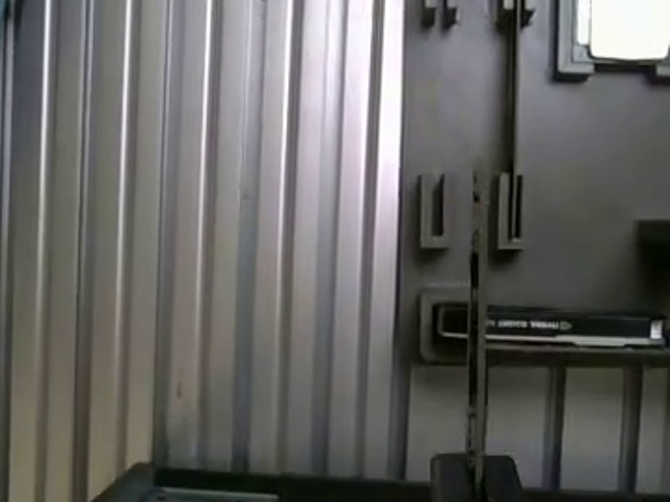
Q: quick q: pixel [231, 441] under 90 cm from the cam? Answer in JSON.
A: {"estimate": true}
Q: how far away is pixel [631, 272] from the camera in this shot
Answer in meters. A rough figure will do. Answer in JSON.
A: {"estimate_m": 0.35}
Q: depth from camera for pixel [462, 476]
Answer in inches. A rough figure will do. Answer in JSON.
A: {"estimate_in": 5}
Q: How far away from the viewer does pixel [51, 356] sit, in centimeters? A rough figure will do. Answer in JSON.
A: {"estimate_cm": 38}
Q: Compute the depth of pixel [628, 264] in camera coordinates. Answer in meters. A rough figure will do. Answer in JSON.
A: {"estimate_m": 0.35}
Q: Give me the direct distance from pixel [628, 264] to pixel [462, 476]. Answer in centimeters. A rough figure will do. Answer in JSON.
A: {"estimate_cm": 25}
